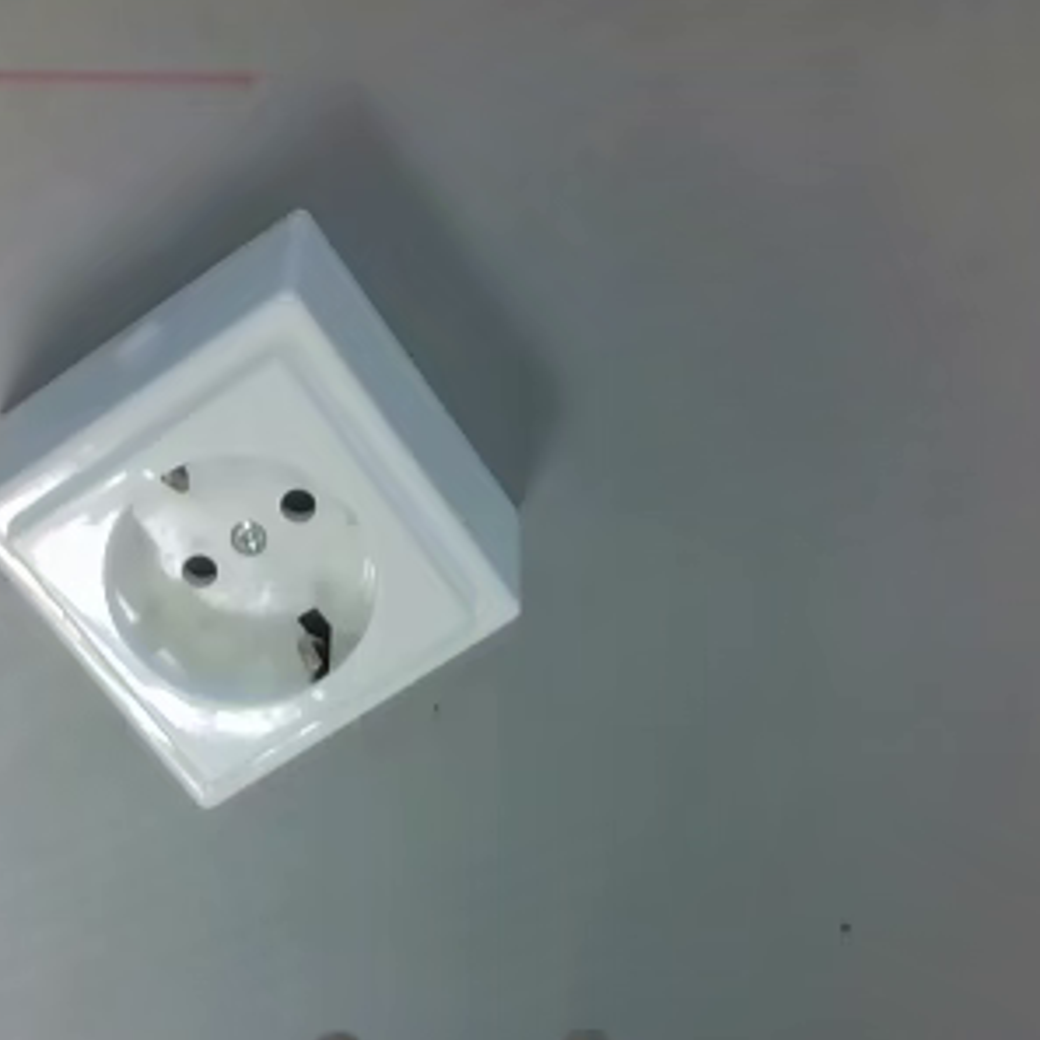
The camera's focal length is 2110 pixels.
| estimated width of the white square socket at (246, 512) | 7.1 cm |
